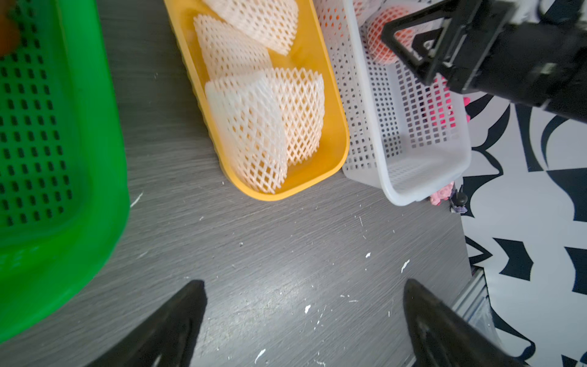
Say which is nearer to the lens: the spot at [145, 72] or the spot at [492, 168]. the spot at [145, 72]
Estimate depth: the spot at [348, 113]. about 266 mm
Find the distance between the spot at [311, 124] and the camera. about 229 mm
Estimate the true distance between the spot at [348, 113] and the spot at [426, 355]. about 235 mm
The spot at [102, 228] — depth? about 111 mm
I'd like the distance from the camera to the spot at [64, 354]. about 163 mm
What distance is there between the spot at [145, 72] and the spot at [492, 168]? about 745 mm
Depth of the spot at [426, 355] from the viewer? about 79 mm
